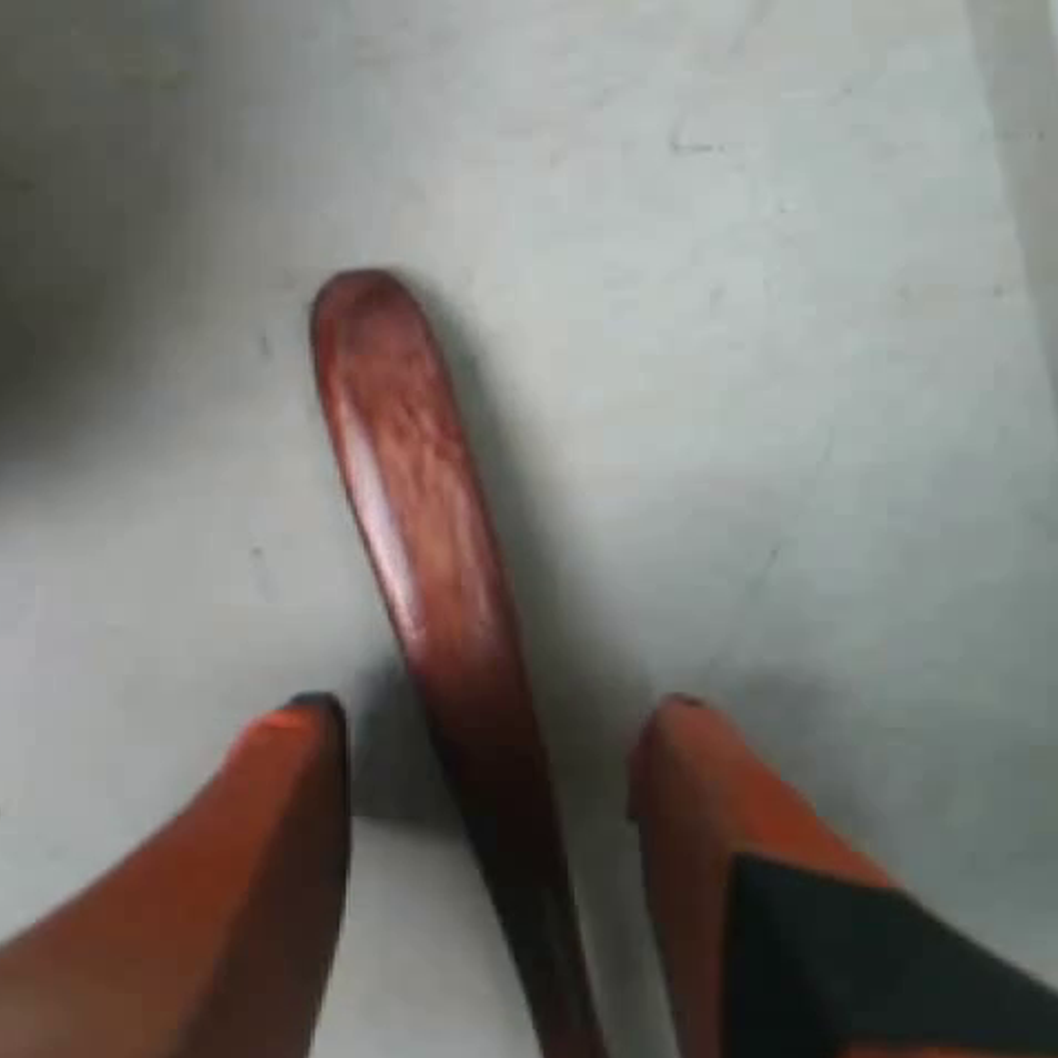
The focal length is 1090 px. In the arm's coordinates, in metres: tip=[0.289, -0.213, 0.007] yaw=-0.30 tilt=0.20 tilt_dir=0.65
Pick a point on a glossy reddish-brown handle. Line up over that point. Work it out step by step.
Glossy reddish-brown handle: pixel (387, 393)
Where the gripper would land: (508, 774)
Error right in the image ≈ -0.013 m
Error up in the image ≈ 0.041 m
Image right, in the arm's axes = (cos(yaw), sin(yaw)) = (cos(-0.30), sin(-0.30)) = (0.955, -0.296)
Image up, in the arm's axes = (-sin(yaw), cos(yaw)) = (0.296, 0.955)
Move = error right × image right + error up × image up = -0.013 × (0.955, -0.296) + 0.041 × (0.296, 0.955) = (0.000, 0.043) m
Target = tip + move = (0.289, -0.213) + (0.000, 0.043) = (0.289, -0.170) m
Length of the move = √(0.000² + 0.043²) = 0.043 m
Lined up to begin with (within 0.02 m)? 0.043 ≥ 0.02, so no
